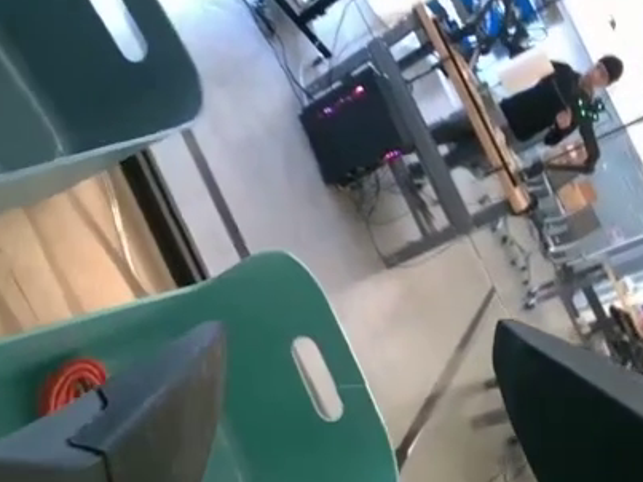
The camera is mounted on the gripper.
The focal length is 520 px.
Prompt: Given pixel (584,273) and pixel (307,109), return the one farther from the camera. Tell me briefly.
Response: Of pixel (584,273) and pixel (307,109), the more distant from the viewpoint is pixel (584,273).

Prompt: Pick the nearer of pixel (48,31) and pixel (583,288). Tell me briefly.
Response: Of pixel (48,31) and pixel (583,288), the lower depth value goes to pixel (48,31).

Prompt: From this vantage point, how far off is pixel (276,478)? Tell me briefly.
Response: The distance from the camera to pixel (276,478) is 0.36 m.

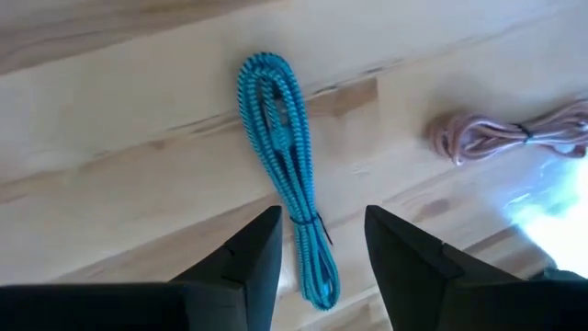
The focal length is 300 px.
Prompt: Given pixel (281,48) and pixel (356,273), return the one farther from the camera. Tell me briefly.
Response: Of pixel (281,48) and pixel (356,273), the more distant from the viewpoint is pixel (356,273).

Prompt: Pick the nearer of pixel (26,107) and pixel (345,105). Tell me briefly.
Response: Of pixel (26,107) and pixel (345,105), the lower depth value goes to pixel (26,107).

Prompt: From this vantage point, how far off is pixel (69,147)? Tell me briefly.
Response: The distance from the camera to pixel (69,147) is 0.12 m.

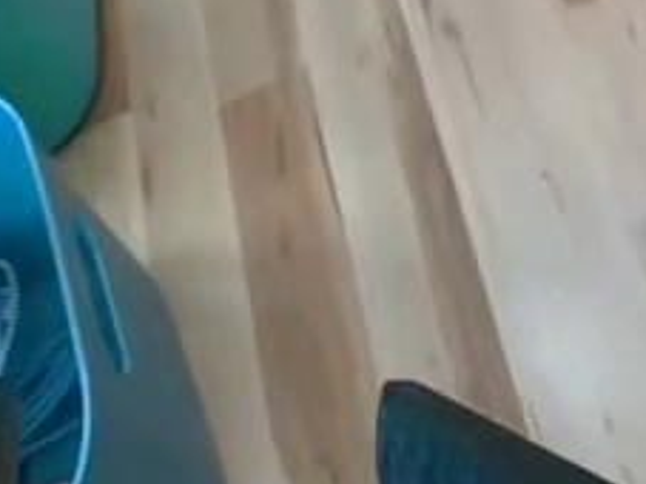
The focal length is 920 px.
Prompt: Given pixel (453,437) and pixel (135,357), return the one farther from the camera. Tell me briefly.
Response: Of pixel (453,437) and pixel (135,357), the more distant from the viewpoint is pixel (135,357).

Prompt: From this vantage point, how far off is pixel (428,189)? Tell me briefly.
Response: The distance from the camera to pixel (428,189) is 0.37 m.

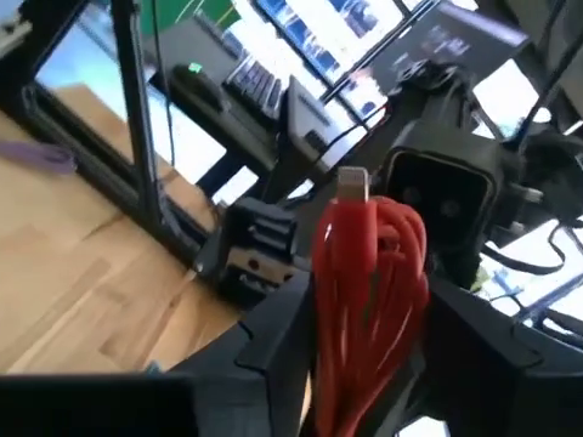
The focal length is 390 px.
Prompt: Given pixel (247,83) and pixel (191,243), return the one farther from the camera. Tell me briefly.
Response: Of pixel (247,83) and pixel (191,243), the more distant from the viewpoint is pixel (247,83).

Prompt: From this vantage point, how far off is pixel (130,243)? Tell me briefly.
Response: The distance from the camera to pixel (130,243) is 0.50 m.

